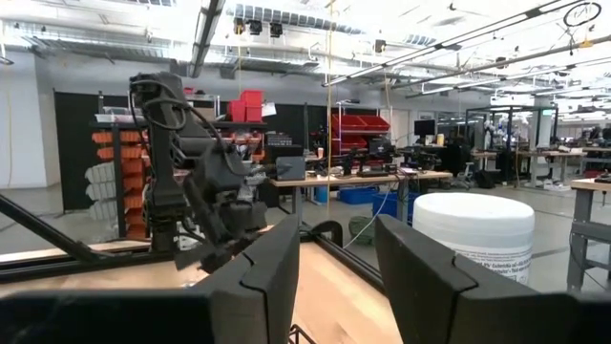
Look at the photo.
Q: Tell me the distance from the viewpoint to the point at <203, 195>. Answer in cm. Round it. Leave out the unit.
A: 45
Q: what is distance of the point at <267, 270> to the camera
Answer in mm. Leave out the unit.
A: 65
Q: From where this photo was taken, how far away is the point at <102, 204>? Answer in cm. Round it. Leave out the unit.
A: 253
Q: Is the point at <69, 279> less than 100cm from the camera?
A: yes
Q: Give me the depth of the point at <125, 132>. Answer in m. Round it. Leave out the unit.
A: 2.39
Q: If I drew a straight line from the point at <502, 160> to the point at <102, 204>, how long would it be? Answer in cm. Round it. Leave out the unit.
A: 580
